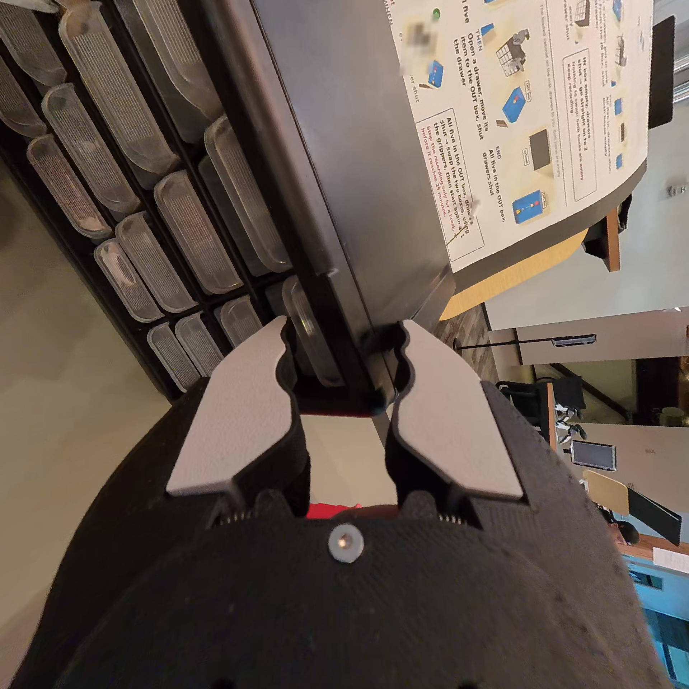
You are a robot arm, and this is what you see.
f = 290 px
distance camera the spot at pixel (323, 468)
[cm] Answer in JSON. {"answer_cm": 39.6}
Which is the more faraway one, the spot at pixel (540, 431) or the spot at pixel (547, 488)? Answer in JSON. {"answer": "spot at pixel (540, 431)"}
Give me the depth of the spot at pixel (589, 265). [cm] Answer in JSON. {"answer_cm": 359.3}
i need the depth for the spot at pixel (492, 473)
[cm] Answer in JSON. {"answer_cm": 6.5}
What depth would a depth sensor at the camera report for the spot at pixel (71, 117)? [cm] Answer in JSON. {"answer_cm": 14.1}
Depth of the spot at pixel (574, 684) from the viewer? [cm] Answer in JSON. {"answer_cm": 3.7}
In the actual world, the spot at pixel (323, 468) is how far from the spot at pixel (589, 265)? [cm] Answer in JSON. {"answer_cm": 458.2}
